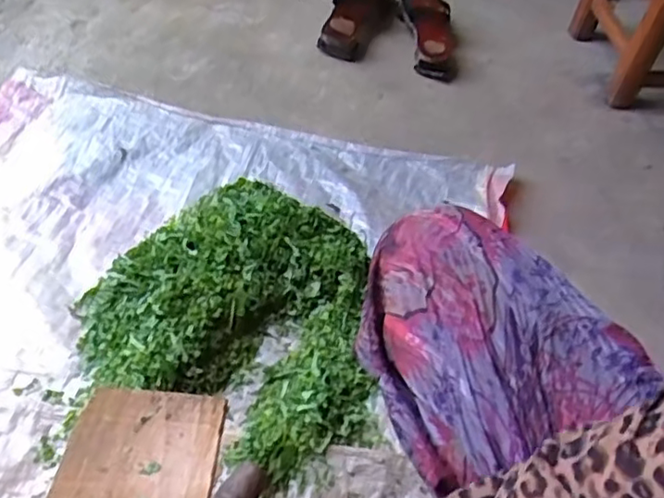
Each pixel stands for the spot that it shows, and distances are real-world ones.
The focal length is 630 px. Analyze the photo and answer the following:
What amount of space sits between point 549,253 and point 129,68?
0.851 meters

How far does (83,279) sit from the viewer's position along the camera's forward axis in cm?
90.1

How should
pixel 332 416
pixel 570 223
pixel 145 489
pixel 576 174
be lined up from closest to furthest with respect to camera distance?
pixel 145 489, pixel 332 416, pixel 570 223, pixel 576 174

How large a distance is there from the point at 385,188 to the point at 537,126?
1.328 feet

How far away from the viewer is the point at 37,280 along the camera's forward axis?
2.937 feet

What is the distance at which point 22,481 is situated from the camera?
0.730 meters

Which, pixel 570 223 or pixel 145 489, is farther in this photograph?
pixel 570 223

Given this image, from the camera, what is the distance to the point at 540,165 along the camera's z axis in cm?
122.9

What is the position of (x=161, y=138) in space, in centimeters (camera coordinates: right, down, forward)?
(-29.4, -19.2, 110.3)

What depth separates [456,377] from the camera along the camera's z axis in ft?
1.509

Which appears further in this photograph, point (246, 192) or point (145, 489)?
point (246, 192)

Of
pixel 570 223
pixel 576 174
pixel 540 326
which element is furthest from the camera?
pixel 576 174

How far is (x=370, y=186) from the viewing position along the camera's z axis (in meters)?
1.074

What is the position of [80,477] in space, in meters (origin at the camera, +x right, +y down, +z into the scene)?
(-0.220, 0.200, 0.573)

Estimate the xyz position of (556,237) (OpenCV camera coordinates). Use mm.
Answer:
(369, -19, 1021)

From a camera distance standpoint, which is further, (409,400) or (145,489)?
(145,489)

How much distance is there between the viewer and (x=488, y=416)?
449 mm

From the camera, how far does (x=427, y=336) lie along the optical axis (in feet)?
1.546

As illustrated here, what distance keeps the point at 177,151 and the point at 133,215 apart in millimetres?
165

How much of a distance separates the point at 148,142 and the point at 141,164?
1.95 inches

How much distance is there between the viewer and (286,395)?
2.587 feet

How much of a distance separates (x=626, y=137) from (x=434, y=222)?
3.036 feet

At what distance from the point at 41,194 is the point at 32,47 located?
0.423 m
